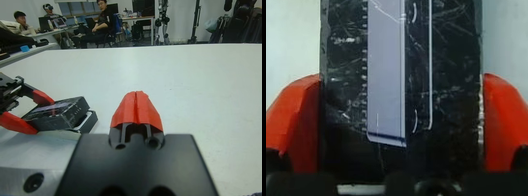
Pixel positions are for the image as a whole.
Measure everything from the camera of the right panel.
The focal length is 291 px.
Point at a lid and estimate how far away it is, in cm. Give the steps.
Position in the image: (397, 11)
Edges: (322, 24), (481, 24)
Size in pixels = 481 - 322 = 159 px
True size ≈ 5.9 cm
Distance = focal length * true size / size in pixels = 291 * 5.9 / 159 = 10.8 cm
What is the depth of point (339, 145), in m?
0.108
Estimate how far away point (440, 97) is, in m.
0.104
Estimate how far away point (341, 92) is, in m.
0.109
